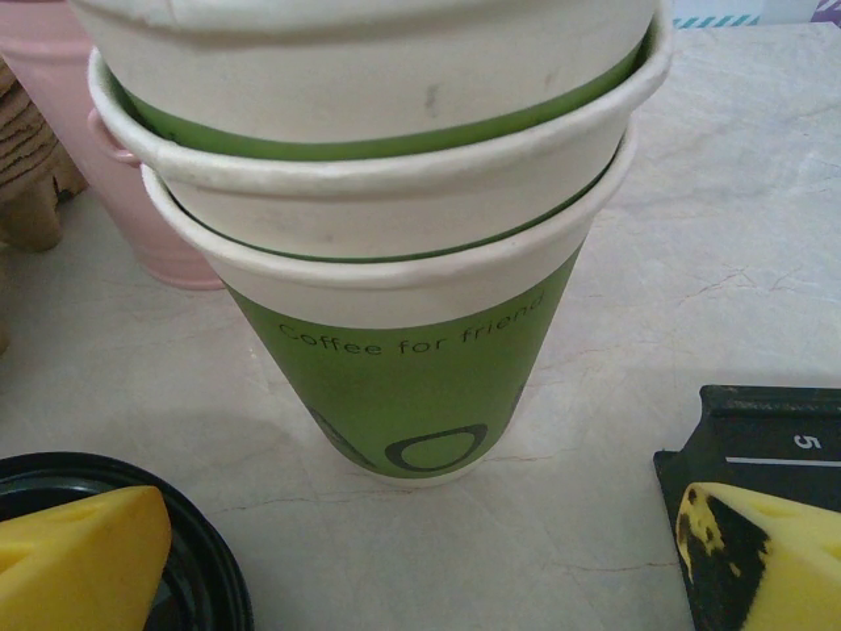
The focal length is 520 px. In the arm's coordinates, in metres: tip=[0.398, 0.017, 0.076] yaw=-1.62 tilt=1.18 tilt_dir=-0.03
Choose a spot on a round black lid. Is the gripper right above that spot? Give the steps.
Round black lid: pixel (203, 594)
Spot straight below the gripper: (431, 599)
Offset right in the picture: about -0.049 m
Offset up in the picture: about -0.007 m
Picture right, in the arm's axes = (cos(yaw), sin(yaw)) = (cos(-1.62), sin(-1.62)) = (-0.049, -0.999)
Picture up, in the arm's axes = (-sin(yaw), cos(yaw)) = (0.999, -0.049)
Move = offset right * picture right + offset up * picture up = -0.049 * (-0.049, -0.999) + (-0.007) * (0.999, -0.049) = (-0.005, 0.049) m
Target = tip + move = (0.398, 0.017) + (-0.005, 0.049) = (0.393, 0.066) m
Length of the move = sqrt((-0.005)^2 + 0.049^2) = 0.049 m
Lined up (within 0.02 m)? 0.049 >= 0.02, so no
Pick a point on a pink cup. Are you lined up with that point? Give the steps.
Pink cup: pixel (45, 46)
Spot straight below the gripper: (431, 599)
Offset right in the picture: about -0.105 m
Offset up in the picture: about 0.118 m
Picture right, in the arm's axes = (cos(yaw), sin(yaw)) = (cos(-1.62), sin(-1.62)) = (-0.049, -0.999)
Picture up, in the arm's axes = (-sin(yaw), cos(yaw)) = (0.999, -0.049)
Move = offset right * picture right + offset up * picture up = -0.105 * (-0.049, -0.999) + 0.118 * (0.999, -0.049) = (0.123, 0.099) m
Target = tip + move = (0.398, 0.017) + (0.123, 0.099) = (0.521, 0.116) m
Length of the move = sqrt(0.123^2 + 0.099^2) = 0.158 m
Lined up (within 0.02 m)? 0.158 >= 0.02, so no
